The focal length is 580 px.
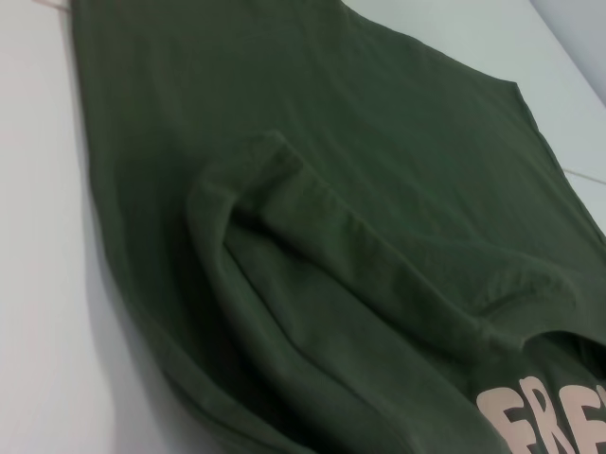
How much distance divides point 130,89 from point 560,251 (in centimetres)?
36.0

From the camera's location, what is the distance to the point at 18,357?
188mm

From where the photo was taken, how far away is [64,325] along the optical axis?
203 millimetres

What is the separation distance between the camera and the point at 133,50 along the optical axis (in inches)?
11.98

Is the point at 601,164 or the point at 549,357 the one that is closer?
the point at 549,357

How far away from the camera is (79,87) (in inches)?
10.65

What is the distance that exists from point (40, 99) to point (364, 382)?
186mm

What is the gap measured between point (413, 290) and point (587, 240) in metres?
0.29

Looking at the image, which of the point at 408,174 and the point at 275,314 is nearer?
the point at 275,314

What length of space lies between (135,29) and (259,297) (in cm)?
16.7

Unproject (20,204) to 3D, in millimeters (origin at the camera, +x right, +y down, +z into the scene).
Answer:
(-104, -10, 219)

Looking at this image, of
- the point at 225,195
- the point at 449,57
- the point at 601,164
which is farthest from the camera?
the point at 601,164

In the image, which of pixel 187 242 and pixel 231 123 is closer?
pixel 187 242

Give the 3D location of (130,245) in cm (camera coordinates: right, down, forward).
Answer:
(-6.7, 0.6, 23.5)

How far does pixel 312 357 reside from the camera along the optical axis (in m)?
0.24

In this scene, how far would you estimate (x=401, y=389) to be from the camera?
261mm

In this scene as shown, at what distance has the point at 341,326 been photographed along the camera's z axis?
270 millimetres

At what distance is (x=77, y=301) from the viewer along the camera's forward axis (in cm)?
21.0

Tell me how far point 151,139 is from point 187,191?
1.26 inches

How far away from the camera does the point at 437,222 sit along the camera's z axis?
0.39 meters

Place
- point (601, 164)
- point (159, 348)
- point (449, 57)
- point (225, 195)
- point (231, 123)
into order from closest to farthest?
point (159, 348) → point (225, 195) → point (231, 123) → point (449, 57) → point (601, 164)

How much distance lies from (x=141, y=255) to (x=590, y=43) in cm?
92.1

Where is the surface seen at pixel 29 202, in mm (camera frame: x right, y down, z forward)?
(-101, -10, 222)
